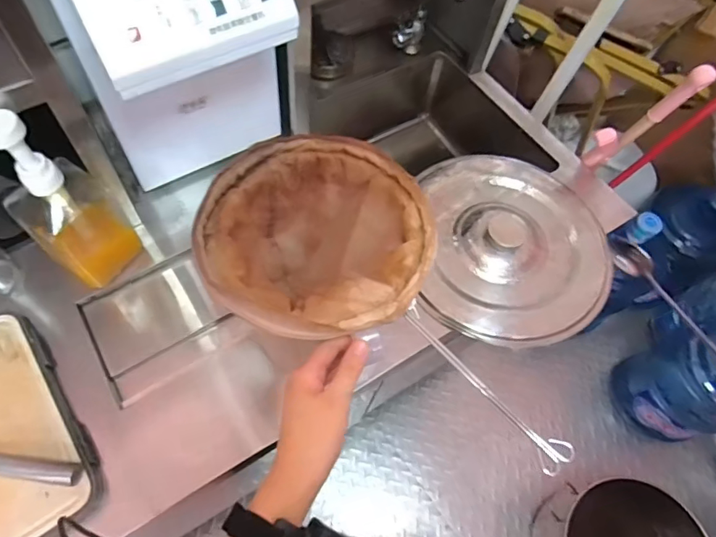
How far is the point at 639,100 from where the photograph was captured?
56.82 inches

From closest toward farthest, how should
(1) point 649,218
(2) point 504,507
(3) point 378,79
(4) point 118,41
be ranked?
(4) point 118,41
(3) point 378,79
(1) point 649,218
(2) point 504,507

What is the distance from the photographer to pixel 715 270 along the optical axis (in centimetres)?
136.5

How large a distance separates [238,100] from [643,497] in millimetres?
1286

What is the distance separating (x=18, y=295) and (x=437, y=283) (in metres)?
0.666

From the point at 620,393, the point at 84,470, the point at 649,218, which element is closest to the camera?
the point at 84,470

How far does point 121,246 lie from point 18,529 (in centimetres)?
37.6

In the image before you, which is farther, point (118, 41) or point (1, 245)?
point (1, 245)

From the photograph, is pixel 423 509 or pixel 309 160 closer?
pixel 309 160

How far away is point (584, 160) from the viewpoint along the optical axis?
2.919 feet

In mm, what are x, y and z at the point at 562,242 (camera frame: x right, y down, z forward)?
(325, -41, 808)

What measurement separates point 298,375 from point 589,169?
706 mm

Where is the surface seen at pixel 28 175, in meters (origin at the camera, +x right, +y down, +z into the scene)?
(-0.380, -0.107, 0.546)

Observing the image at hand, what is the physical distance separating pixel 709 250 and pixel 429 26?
38.08 inches

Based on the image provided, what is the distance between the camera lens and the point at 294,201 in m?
0.549

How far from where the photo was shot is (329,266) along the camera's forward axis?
0.641m

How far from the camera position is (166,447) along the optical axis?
64.0 cm

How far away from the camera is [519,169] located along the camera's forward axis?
2.818ft

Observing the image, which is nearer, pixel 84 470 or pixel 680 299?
pixel 84 470

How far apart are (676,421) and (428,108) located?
1.017m

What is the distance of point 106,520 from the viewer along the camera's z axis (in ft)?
1.891

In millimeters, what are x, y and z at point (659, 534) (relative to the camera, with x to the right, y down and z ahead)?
(711, 630, 1213)

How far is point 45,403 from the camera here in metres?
0.603
